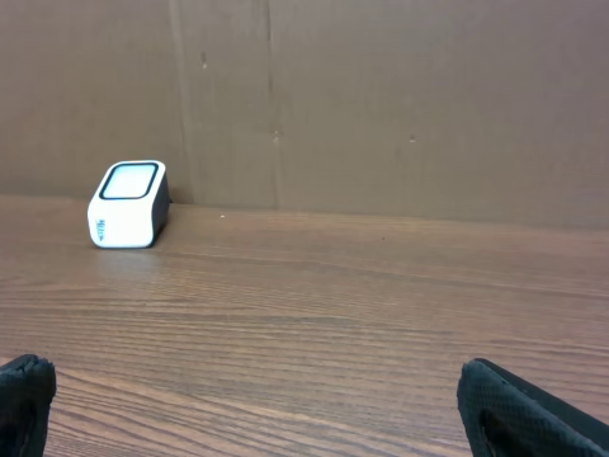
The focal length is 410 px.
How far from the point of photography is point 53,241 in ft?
1.849

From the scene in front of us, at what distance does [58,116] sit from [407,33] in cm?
58.3

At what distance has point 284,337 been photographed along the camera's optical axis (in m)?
0.385

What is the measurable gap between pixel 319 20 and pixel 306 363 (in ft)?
1.398

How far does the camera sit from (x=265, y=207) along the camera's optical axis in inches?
26.28

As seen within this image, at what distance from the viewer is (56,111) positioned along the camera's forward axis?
2.221 ft

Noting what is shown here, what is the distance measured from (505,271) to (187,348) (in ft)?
1.180

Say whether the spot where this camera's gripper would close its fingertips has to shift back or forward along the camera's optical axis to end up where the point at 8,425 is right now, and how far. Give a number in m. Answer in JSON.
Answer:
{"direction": "back", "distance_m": 0.022}

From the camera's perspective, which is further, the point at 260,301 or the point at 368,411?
the point at 260,301

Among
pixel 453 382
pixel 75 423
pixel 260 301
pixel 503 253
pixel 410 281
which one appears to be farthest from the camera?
pixel 503 253

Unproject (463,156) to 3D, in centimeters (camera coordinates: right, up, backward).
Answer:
(21.3, 9.7, -57.6)

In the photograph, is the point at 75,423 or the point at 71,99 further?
the point at 71,99

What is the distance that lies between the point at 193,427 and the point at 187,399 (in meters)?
0.027

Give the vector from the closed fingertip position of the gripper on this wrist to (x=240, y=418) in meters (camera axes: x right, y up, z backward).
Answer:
(-0.038, -0.107, -0.208)

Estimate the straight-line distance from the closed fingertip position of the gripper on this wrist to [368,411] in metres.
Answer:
0.245

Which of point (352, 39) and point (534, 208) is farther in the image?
point (534, 208)

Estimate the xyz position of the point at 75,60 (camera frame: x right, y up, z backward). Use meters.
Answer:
(-0.371, 0.273, -0.629)

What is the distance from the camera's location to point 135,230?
531 millimetres

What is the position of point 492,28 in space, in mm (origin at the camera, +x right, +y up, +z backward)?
(222, 237, -507)

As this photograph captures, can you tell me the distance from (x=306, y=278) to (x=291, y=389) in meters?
0.163

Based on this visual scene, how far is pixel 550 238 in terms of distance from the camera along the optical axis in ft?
1.843

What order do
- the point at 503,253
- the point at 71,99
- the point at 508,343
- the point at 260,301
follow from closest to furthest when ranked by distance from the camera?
the point at 508,343 < the point at 260,301 < the point at 503,253 < the point at 71,99

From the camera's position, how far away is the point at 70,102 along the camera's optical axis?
0.664 meters

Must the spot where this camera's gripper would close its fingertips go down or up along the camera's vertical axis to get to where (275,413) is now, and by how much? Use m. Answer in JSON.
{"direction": "down", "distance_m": 0.104}

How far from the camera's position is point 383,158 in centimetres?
59.7

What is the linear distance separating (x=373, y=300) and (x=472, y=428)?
34.7cm

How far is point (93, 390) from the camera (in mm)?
323
